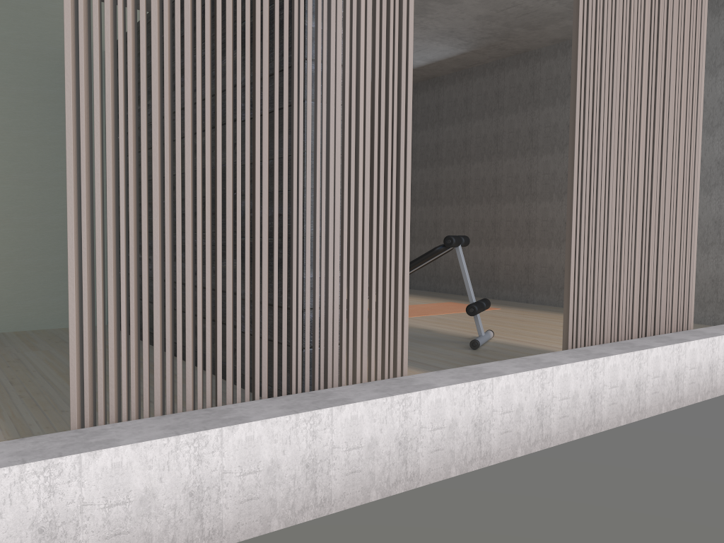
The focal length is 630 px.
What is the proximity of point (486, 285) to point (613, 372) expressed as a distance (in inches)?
192

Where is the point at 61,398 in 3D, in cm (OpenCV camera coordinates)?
(-134, 57, 281)

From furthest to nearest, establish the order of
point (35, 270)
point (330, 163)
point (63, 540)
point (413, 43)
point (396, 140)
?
point (413, 43)
point (35, 270)
point (396, 140)
point (330, 163)
point (63, 540)

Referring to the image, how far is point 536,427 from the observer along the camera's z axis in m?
2.33

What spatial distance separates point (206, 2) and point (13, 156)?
3.54m

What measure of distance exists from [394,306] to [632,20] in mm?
1853

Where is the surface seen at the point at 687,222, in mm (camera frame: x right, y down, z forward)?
(1727, -261, 3325)

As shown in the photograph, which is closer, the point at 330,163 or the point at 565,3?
the point at 330,163

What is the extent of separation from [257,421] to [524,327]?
3845 mm

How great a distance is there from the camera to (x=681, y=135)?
3.22 m

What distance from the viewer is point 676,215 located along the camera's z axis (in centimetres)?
325

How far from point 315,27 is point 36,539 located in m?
1.58

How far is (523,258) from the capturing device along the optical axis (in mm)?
7000

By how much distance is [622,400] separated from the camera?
8.74ft

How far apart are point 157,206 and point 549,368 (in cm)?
152

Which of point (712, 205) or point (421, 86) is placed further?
point (421, 86)

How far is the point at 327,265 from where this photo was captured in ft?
6.60

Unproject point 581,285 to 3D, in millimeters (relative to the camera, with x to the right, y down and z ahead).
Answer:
(977, 61, 2790)

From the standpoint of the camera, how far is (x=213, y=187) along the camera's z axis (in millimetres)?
3248

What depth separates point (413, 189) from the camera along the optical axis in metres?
8.48

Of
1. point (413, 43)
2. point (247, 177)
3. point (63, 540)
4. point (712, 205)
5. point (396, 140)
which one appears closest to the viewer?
point (63, 540)

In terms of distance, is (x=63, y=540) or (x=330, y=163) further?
(x=330, y=163)

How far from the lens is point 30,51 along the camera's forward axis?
4.58 metres
